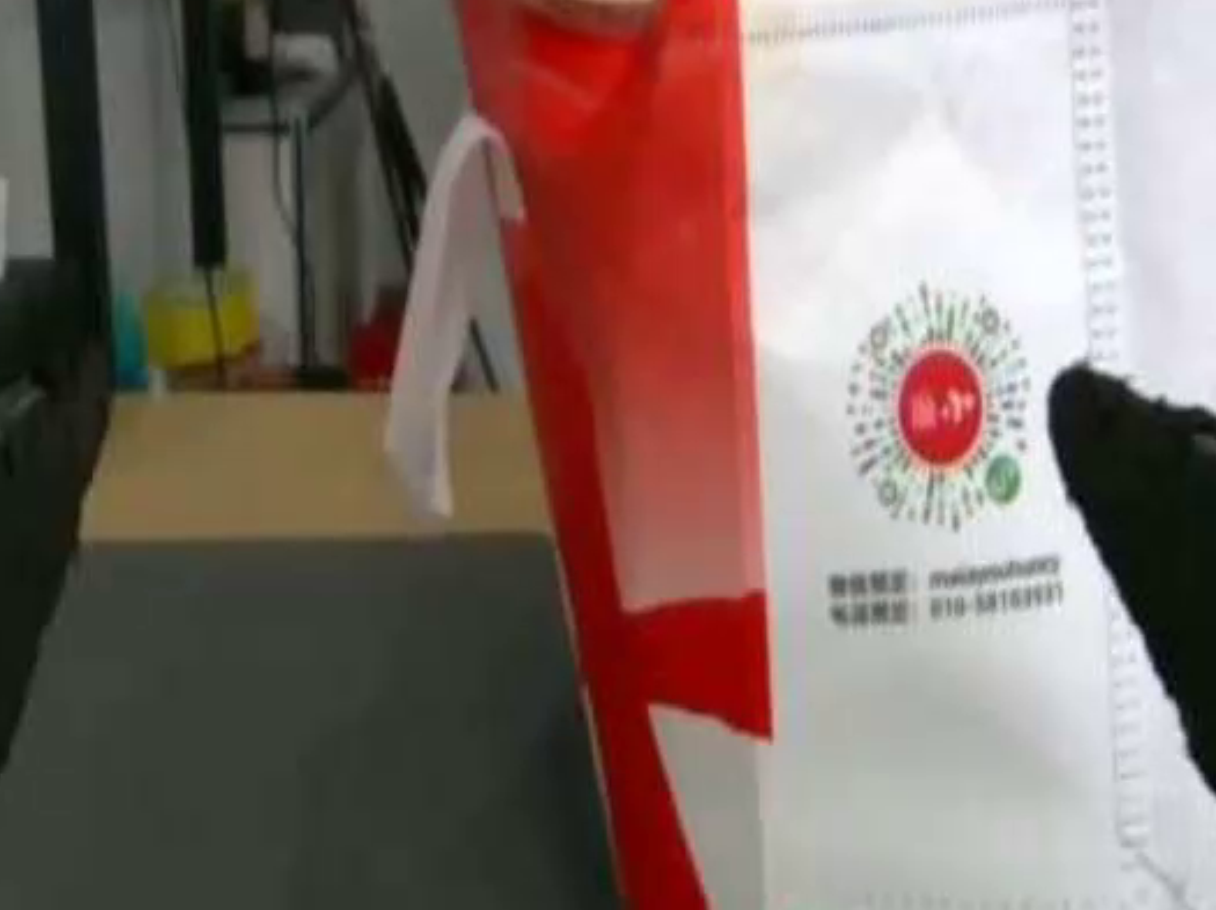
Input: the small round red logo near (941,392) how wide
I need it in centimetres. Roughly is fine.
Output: 2cm
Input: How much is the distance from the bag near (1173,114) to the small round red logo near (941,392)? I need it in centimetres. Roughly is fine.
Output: 8cm
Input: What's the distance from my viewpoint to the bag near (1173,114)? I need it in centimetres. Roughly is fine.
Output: 28cm
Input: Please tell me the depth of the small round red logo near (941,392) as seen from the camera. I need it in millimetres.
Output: 284mm
